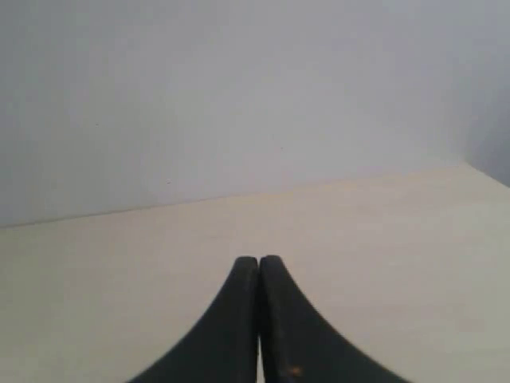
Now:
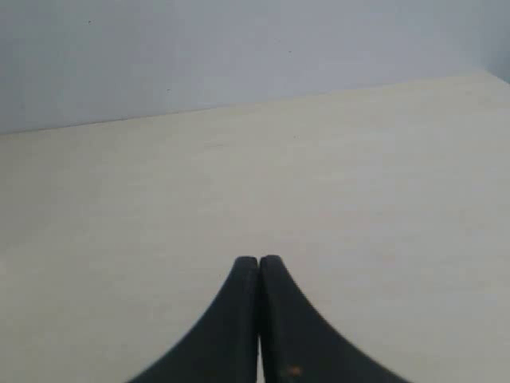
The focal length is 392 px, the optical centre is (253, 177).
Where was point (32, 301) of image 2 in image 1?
out of view
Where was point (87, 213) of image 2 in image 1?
[85, 309]
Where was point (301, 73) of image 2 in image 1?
[295, 165]
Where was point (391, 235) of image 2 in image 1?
[389, 333]
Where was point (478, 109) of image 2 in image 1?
[463, 201]
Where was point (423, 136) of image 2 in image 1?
[413, 227]
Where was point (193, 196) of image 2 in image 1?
[191, 290]
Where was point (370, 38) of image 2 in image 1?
[358, 135]
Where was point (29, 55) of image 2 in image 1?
[41, 152]
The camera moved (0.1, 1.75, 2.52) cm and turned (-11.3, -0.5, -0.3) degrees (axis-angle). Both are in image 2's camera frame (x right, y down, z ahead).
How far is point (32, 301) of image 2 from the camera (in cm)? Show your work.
Match in image 1: out of view, so can't triangulate
Depth by eye ~ 36.5 cm
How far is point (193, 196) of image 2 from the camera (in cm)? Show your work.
Match in image 1: (191, 290)
Lens distortion: small
Corrected for the turn = (191, 290) rotated by (11.3, 0.5, 0.3) degrees = (196, 209)
Disparity in y = 209 - 196 = 13 px
Pixels from centre = 209 - 177 = 32 px
Depth = (focal length * move down - pixels from centre * move ahead) / disparity = (392 * 1.75 - 32 * 2.52) / 13 = (686 - 80.64) / 13 = 605.36 / 13 = 46.6 cm
